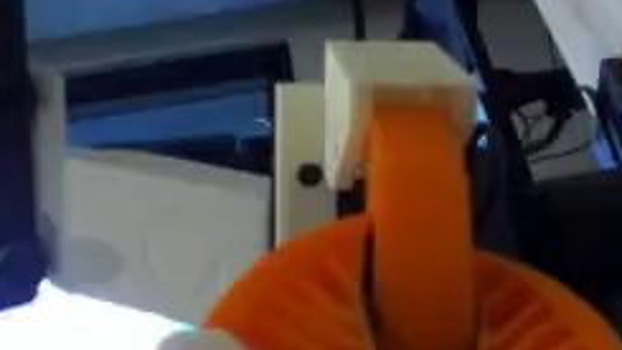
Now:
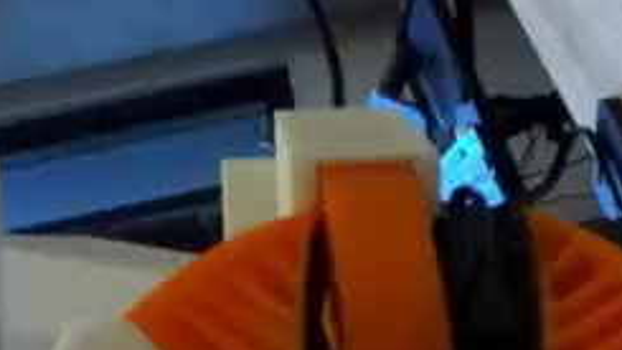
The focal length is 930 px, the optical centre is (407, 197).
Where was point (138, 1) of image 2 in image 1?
out of view
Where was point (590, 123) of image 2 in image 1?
[592, 82]
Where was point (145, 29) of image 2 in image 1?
out of view
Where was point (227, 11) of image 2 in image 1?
out of view
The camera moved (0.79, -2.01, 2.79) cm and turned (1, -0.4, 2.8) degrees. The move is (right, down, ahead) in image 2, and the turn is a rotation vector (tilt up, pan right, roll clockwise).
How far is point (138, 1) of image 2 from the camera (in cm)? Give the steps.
In image 1: out of view, so can't triangulate
Estimated depth ≈ 417.7 cm
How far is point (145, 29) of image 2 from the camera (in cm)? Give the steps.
In image 1: out of view, so can't triangulate
Estimated depth ≈ 421.9 cm
